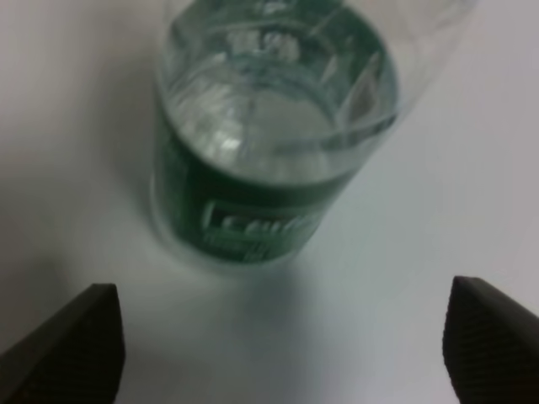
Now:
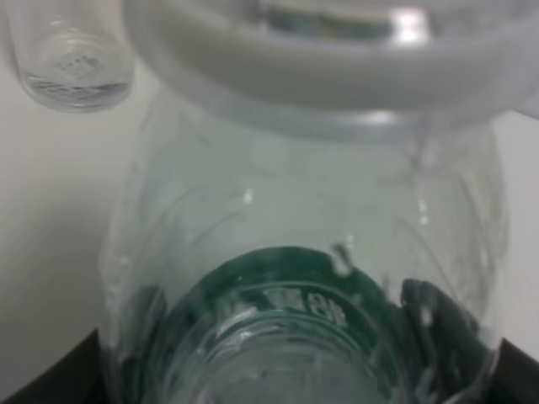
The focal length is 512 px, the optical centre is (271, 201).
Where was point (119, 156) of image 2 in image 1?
out of view
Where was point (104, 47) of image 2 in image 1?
out of view
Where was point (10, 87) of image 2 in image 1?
out of view
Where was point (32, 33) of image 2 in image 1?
out of view
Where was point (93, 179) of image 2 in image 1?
out of view
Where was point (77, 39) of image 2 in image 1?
out of view
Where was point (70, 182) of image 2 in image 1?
out of view
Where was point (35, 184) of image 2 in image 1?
out of view
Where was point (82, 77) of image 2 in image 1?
out of view
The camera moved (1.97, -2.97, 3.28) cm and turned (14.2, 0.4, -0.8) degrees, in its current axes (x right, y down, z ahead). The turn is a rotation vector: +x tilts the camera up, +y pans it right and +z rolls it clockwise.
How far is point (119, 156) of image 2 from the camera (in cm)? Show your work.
Same point in image 1: out of view, so can't triangulate
Estimated depth ~ 21.2 cm
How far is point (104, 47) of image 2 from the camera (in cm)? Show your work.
Same point in image 1: out of view, so can't triangulate
Estimated depth ~ 21.8 cm
